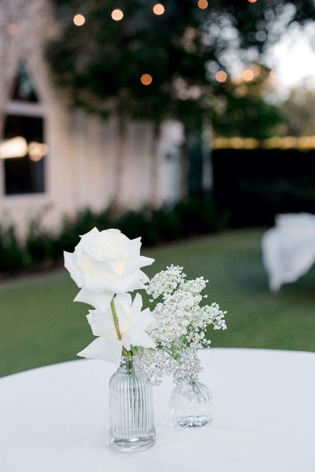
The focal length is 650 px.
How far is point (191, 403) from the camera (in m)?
1.395
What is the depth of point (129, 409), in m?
1.300
